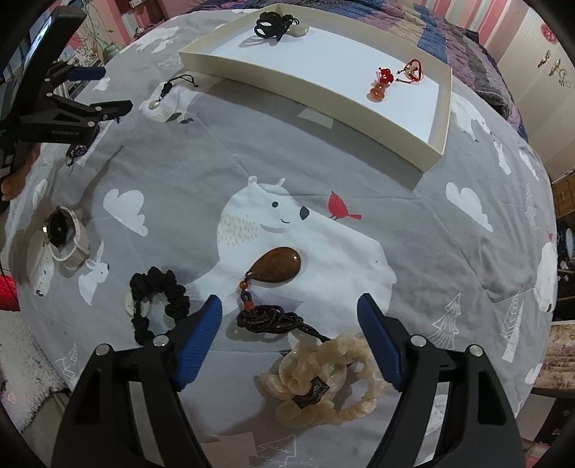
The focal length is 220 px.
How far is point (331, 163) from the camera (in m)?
0.18
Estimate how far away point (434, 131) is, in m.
0.19
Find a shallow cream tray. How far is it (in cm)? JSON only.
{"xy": [440, 119], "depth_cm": 18.9}
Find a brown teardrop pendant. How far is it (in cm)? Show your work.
Position in the image: (279, 266)
Endpoints: (252, 264), (301, 264)
Apparent size = 301 − 252 = 49 px
Physical size ≈ 3.4 cm
Depth = focal length × physical size ÷ apparent size = 220 × 3.4 ÷ 49 = 15.3 cm
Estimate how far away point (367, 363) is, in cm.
12.7
